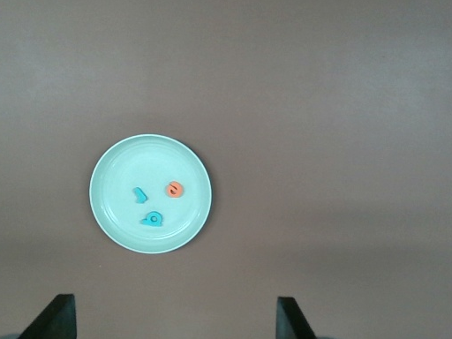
Operator: How far are you from the green plate at (112, 204)? Measure from the fingertips. Use inches.
Robot: 17.3
